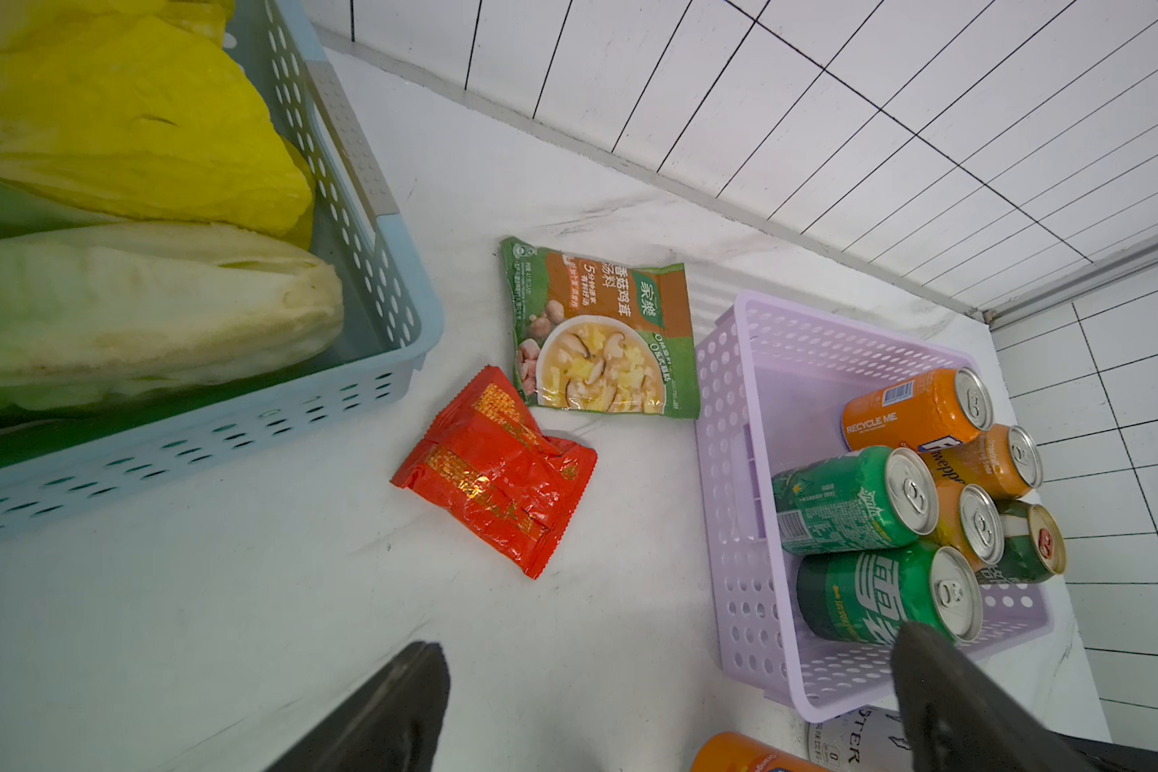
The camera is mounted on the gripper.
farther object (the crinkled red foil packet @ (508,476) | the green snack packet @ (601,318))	the green snack packet
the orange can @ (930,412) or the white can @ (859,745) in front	the white can
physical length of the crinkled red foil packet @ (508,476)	10 centimeters
